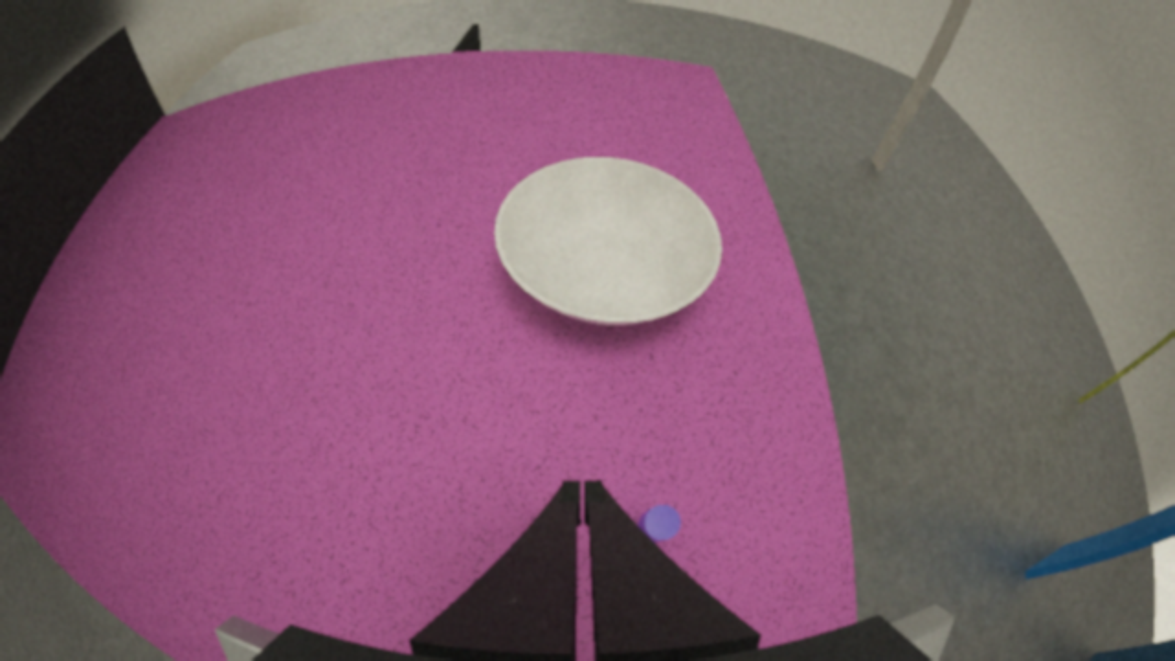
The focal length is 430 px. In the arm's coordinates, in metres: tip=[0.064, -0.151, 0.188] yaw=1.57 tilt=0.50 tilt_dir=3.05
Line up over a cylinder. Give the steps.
Cylinder: pixel (660, 522)
Where the gripper would land: (572, 522)
Gap right in the image ≈ 0.053 m
Gap up in the image ≈ -0.004 m
Image right, in the arm's axes = (cos(yaw), sin(yaw)) = (cos(1.57), sin(1.57)) = (0.001, 1.000)
Image up, in the arm's axes = (-sin(yaw), cos(yaw)) = (-1.000, 0.001)
Move = gap right · image right + gap up · image up = 0.053 · (0.001, 1.000) + (-0.004) · (-1.000, 0.001) = (0.004, 0.053) m
New position = tip + move = (0.064, -0.151) + (0.004, 0.053) = (0.068, -0.098) m
Distance to move = √(0.004² + 0.053²) = 0.053 m
Lined up already (within 0.02 m)? 0.053 ≥ 0.02, so no
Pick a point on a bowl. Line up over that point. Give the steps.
Bowl: pixel (608, 241)
Where the gripper would land: (572, 522)
Gap right in the image ≈ 0.033 m
Gap up in the image ≈ 0.239 m
Image right, in the arm's axes = (cos(yaw), sin(yaw)) = (cos(1.57), sin(1.57)) = (0.001, 1.000)
Image up, in the arm's axes = (-sin(yaw), cos(yaw)) = (-1.000, 0.001)
Move = gap right · image right + gap up · image up = 0.033 · (0.001, 1.000) + 0.239 · (-1.000, 0.001) = (-0.239, 0.033) m
New position = tip + move = (0.064, -0.151) + (-0.239, 0.033) = (-0.175, -0.118) m
Distance to move = √((-0.239)² + 0.033²) = 0.241 m
Lined up already (within 0.02 m)? 0.241 ≥ 0.02, so no
